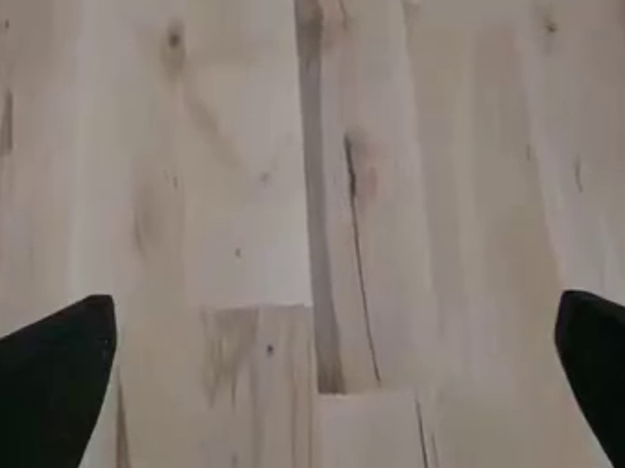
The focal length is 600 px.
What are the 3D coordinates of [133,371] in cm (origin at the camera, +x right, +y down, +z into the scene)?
(-6.4, 4.9, 21.1)

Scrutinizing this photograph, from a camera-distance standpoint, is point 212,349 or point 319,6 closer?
point 212,349

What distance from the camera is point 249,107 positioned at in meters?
0.235

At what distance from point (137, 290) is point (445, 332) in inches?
4.41

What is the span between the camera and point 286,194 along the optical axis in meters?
0.227

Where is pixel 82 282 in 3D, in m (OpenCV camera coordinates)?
(-0.086, 0.018, 0.218)

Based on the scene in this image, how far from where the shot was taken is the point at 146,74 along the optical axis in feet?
0.783

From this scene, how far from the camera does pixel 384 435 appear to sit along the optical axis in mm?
207

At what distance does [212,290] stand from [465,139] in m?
0.112

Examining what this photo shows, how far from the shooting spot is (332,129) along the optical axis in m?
0.234

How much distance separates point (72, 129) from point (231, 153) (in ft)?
0.214

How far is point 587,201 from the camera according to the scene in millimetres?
227

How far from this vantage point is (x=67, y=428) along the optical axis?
0.284ft

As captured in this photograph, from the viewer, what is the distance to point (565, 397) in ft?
0.692

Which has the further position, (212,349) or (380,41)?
(380,41)

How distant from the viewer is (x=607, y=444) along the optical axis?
0.097 meters

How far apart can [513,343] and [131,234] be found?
14.4 centimetres

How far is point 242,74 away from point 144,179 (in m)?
0.058

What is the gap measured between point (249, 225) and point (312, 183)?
0.029 m

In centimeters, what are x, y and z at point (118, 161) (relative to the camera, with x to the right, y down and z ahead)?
(-7.6, -2.9, 23.0)
